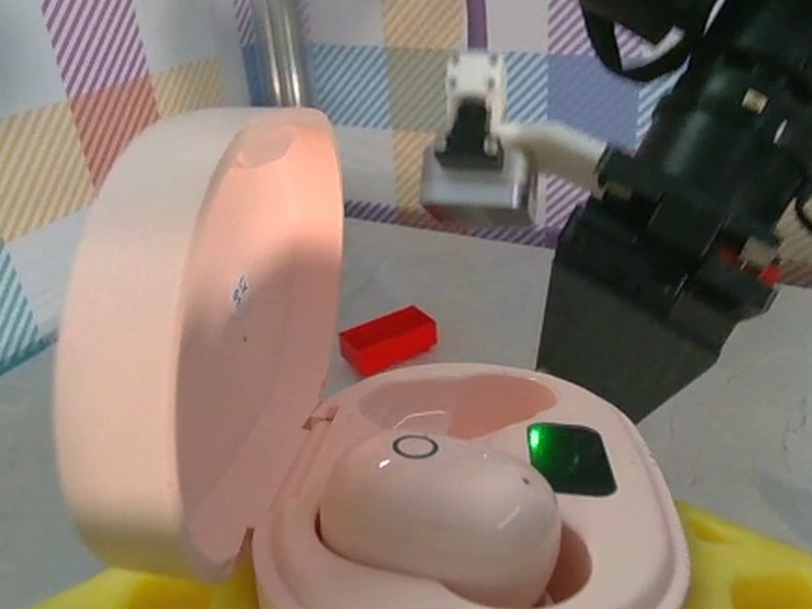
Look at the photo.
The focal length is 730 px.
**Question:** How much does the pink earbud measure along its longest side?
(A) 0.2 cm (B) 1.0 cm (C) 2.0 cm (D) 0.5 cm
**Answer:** (C)

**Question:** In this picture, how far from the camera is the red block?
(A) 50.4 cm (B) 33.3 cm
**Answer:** (A)

